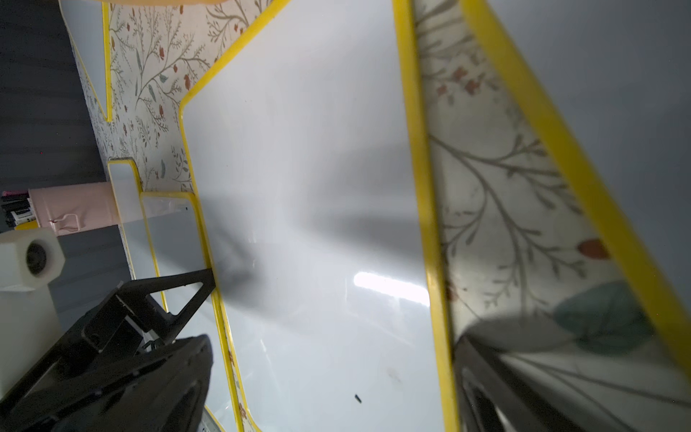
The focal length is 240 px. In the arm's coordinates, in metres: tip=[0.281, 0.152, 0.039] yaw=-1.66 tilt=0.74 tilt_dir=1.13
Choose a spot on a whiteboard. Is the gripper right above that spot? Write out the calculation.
Whiteboard: at (310, 187)
Going straight down, the gripper lands at: (379, 310)
Error right in the picture ≈ -0.044 m
Error up in the picture ≈ 0.053 m
Picture right, in the arm's axes = (cos(yaw), sin(yaw)) = (cos(-1.66), sin(-1.66)) = (-0.089, -0.996)
Picture up, in the arm's axes = (-sin(yaw), cos(yaw)) = (0.996, -0.089)
Move = error right × picture right + error up × picture up = -0.044 × (-0.089, -0.996) + 0.053 × (0.996, -0.089) = (0.057, 0.039) m
Target = tip + move = (0.281, 0.152) + (0.057, 0.039) = (0.338, 0.191) m
Distance to move = √(0.057² + 0.039²) = 0.069 m
Lined up (within 0.02 m)? 0.069 ≥ 0.02, so no
